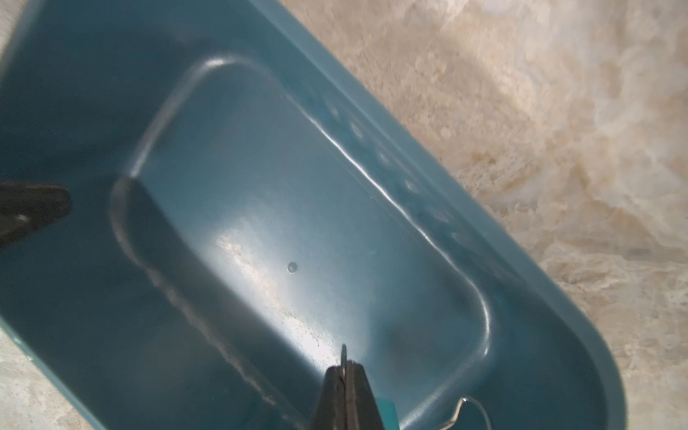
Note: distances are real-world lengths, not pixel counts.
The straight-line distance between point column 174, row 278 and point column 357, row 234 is 11.4 cm.
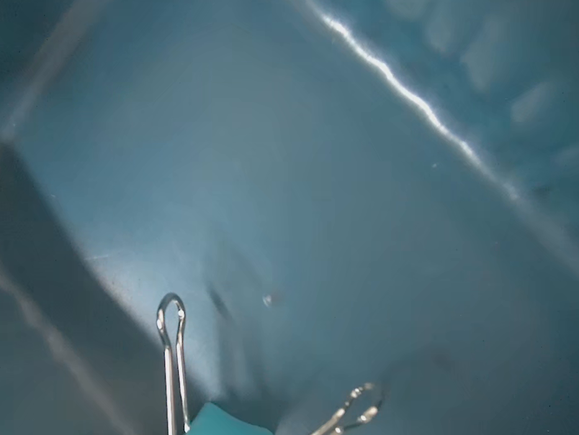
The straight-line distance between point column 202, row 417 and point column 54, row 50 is 12.3 cm.
